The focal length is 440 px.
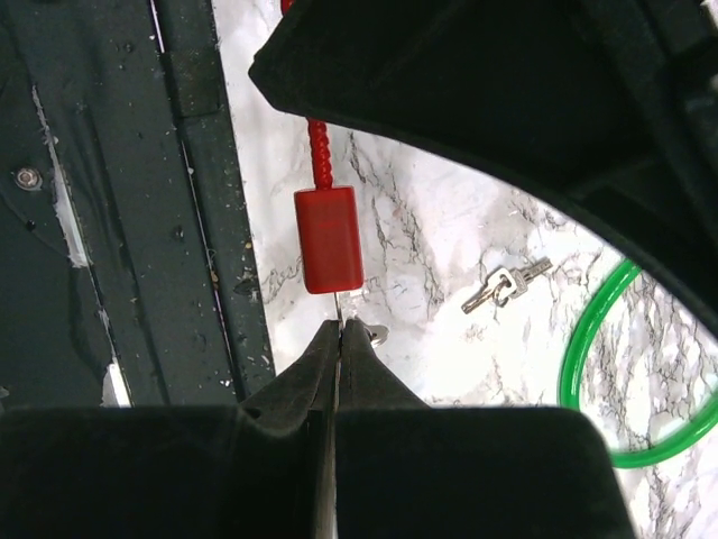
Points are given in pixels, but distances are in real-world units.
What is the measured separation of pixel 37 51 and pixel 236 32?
0.312 feet

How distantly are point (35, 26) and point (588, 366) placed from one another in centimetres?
41.1

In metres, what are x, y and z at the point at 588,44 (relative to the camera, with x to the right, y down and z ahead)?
(0.037, -0.037, 0.072)

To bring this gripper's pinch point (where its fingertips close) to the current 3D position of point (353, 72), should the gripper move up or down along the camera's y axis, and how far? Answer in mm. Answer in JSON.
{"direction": "up", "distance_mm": 64}

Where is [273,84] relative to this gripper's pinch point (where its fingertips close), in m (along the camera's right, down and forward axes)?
(-0.017, -0.067, -0.037)

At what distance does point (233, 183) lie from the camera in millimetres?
255

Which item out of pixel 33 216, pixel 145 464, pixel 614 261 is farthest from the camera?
pixel 614 261

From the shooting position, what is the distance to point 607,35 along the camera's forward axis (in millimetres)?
60

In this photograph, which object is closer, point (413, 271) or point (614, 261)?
point (413, 271)

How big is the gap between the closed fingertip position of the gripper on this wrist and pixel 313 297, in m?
0.130

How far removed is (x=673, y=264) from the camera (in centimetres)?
7.7

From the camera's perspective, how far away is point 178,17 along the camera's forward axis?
0.229 meters

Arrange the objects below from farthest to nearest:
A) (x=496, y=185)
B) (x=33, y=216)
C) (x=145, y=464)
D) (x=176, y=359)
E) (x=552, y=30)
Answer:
1. (x=496, y=185)
2. (x=176, y=359)
3. (x=33, y=216)
4. (x=552, y=30)
5. (x=145, y=464)

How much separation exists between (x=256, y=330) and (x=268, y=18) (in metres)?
0.179

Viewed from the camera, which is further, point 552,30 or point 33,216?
point 33,216

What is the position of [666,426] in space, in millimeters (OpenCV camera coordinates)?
(271, 137, 386)

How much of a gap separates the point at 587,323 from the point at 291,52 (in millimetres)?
306

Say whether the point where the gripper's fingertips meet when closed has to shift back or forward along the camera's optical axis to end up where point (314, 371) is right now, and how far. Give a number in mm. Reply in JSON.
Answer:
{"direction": "back", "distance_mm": 51}

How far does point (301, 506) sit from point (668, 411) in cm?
43.3

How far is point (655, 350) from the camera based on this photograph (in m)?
0.362

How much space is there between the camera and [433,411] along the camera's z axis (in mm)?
35

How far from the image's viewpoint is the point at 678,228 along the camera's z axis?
7.8 centimetres

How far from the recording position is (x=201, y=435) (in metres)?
0.034

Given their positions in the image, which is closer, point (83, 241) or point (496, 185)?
point (83, 241)

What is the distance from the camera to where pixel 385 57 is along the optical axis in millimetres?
92

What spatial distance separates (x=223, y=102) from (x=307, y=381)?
20.2 cm

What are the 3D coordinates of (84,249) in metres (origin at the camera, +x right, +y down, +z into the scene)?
(-0.150, -0.012, 0.237)
